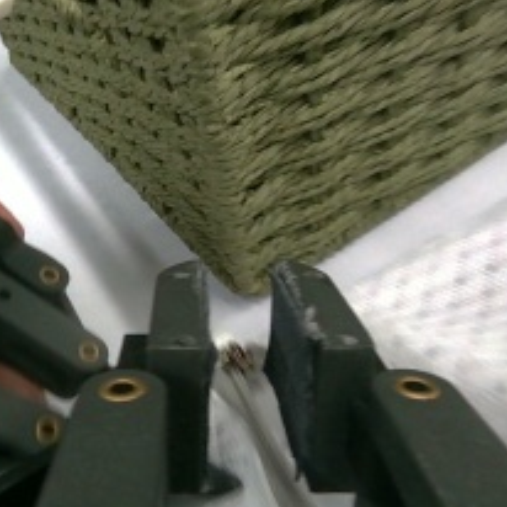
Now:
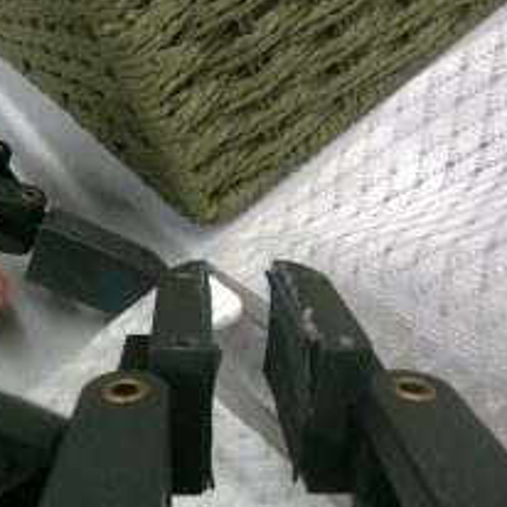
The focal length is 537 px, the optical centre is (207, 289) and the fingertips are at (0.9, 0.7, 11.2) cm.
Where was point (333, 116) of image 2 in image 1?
[369, 214]
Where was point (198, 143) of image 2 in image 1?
[257, 228]
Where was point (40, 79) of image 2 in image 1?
[88, 129]
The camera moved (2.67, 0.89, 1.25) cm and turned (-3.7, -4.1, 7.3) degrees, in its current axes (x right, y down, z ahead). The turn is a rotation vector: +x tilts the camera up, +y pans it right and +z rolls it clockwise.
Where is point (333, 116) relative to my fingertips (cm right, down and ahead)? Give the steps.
In image 1: (369, 214)
Lens distortion: small
Corrected for the turn = (369, 214) rotated by (3.7, 4.1, -7.3) degrees = (401, 153)
Shift in x = 401 - 333 = 68 px
Pixels from centre = 401 - 207 = 194 px
Depth = (focal length * move right - pixels from centre * move ahead) / shift = (537 * 2.67 - 194 * 1.25) / 68 = (1433.79 - 242.5) / 68 = 1191.29 / 68 = 17.5 cm
Right of the camera = (x - centre x) * depth / focal length = (333 - 207) * 17.5 / 537 = 4.1 cm
Down from the camera = (y - centre y) * depth / focal length = (116 - 289) * 17.5 / 537 = -5.6 cm
From the fingertips = (right, down, depth) - fingertips = (4.1, -5.6, 17.5) - (0.9, 0.7, 11.2) = (3.2, -6.3, 6.3) cm
Between the fingers? no
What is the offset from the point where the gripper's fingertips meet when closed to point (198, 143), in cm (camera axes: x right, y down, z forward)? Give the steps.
In image 1: (257, 228)
Lens distortion: small
Corrected for the turn = (257, 228) rotated by (3.7, 4.1, -7.3) degrees = (286, 183)
Shift in x = 286 - 198 = 88 px
Pixels from centre = 286 - 207 = 79 px
Depth = (focal length * move right - pixels from centre * move ahead) / shift = (537 * 2.67 - 79 * 1.25) / 88 = (1433.79 - 98.75) / 88 = 1335.04 / 88 = 15.2 cm
Right of the camera = (x - centre x) * depth / focal length = (198 - 207) * 15.2 / 537 = -0.3 cm
Down from the camera = (y - centre y) * depth / focal length = (143 - 289) * 15.2 / 537 = -4.1 cm
From the fingertips = (right, down, depth) - fingertips = (-0.3, -4.1, 15.2) - (0.9, 0.7, 11.2) = (-1.2, -4.8, 4.0) cm
Between the fingers? no
